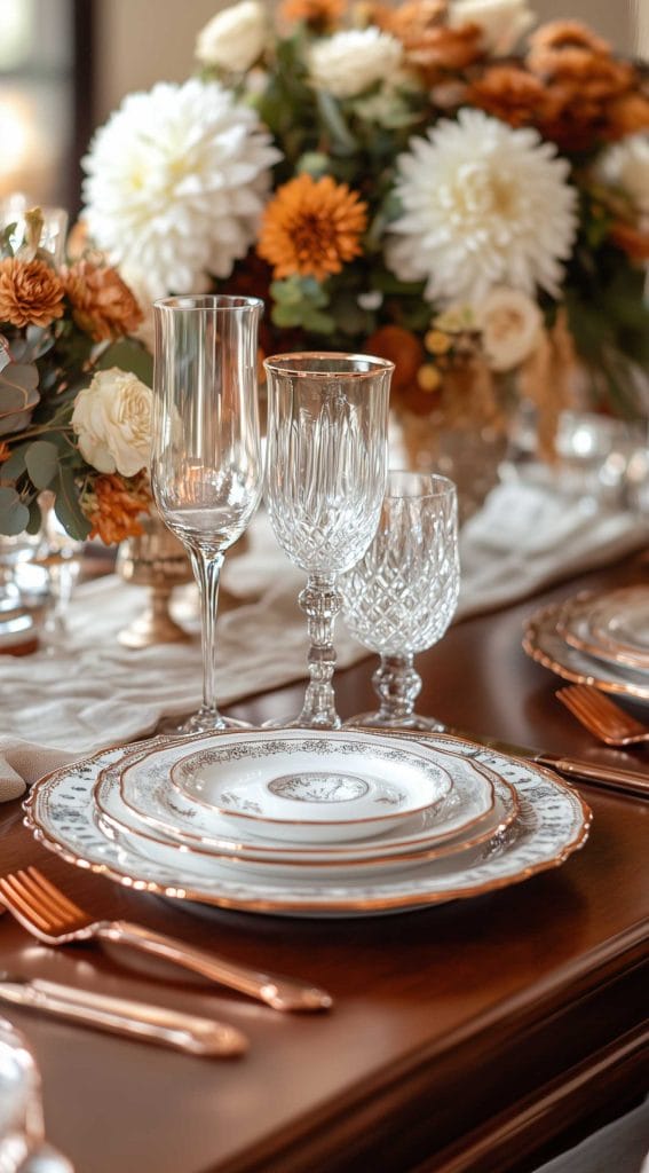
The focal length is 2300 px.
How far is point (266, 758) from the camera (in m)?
1.16
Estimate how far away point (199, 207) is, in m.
1.58
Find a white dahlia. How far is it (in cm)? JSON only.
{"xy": [177, 184], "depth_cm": 157.4}
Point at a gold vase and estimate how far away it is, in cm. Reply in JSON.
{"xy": [159, 579], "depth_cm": 156.6}
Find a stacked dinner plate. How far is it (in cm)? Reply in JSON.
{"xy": [307, 819], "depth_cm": 107.6}
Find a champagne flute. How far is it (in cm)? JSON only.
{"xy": [207, 446], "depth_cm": 126.4}
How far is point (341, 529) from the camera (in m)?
1.27
